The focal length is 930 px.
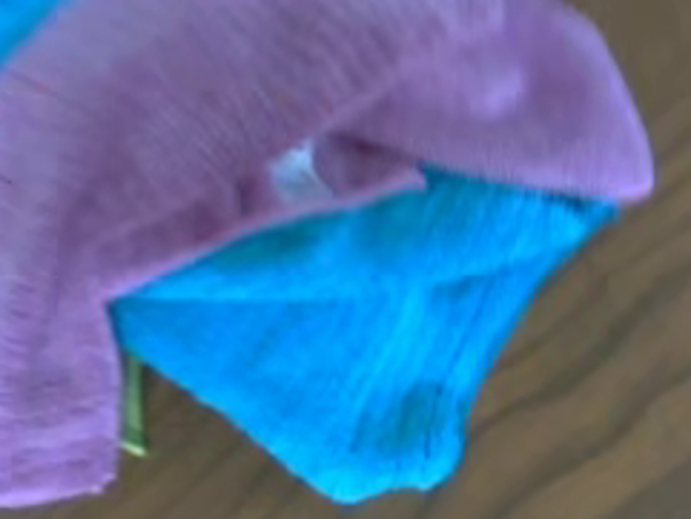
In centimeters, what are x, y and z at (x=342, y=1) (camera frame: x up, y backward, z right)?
(8.0, -28.7, -0.2)

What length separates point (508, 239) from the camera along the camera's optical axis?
30.7 centimetres

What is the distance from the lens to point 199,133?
0.26m

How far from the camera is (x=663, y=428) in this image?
0.31 metres

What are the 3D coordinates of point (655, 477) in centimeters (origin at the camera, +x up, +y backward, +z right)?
(-6.8, -30.8, 9.6)

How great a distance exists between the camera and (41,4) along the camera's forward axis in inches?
13.38

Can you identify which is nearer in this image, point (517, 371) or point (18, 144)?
point (18, 144)

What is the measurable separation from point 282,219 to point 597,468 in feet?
0.42

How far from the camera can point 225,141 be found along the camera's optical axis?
0.27 m

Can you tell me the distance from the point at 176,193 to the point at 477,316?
11.0 cm

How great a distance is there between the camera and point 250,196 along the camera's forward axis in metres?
0.27

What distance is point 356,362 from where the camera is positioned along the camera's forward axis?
28.9 centimetres

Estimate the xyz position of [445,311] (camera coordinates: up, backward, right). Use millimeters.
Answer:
(-17, -310, 32)

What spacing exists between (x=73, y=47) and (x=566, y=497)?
8.11 inches

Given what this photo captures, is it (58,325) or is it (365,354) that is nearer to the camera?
(58,325)

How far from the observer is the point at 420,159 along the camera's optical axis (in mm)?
297

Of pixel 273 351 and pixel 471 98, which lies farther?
pixel 471 98

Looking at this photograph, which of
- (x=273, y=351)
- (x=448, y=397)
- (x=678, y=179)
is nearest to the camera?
(x=273, y=351)

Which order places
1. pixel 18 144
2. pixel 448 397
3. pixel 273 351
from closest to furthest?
pixel 18 144, pixel 273 351, pixel 448 397

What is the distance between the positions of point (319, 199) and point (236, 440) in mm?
86

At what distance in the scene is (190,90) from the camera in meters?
0.27

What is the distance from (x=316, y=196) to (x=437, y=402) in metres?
0.08

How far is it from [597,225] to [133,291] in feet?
0.52
